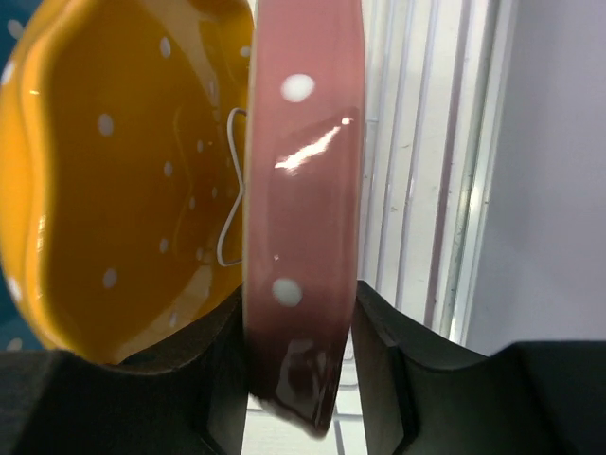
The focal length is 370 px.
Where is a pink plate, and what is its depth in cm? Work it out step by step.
Position in the image: (306, 116)
Edges: (245, 213), (357, 218)
Span in the image = √((357 - 245)² + (218 - 213)²) = 112 px
Actual span ≈ 2.8 cm
Distance = focal length · actual span / span in the image = 370 · 2.8 / 112 = 9.2 cm
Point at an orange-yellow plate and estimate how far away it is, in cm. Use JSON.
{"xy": [120, 92], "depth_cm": 10.8}
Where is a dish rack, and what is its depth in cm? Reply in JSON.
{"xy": [436, 52], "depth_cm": 26.5}
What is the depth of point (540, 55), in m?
0.269
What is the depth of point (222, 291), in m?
0.197
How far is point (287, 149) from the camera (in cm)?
9.0
